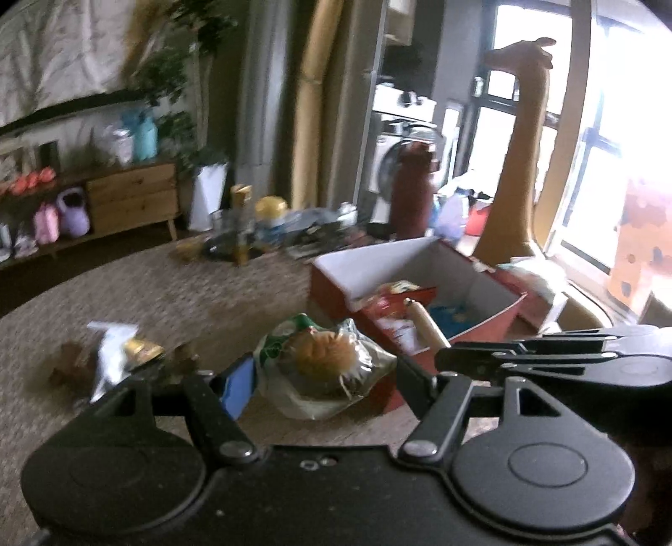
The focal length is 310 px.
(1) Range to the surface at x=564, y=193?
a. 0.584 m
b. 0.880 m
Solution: b
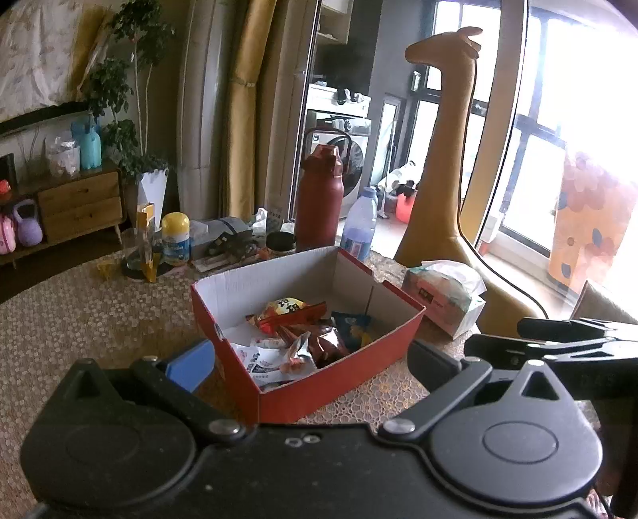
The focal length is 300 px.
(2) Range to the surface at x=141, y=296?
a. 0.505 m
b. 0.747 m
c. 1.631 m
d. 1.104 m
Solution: a
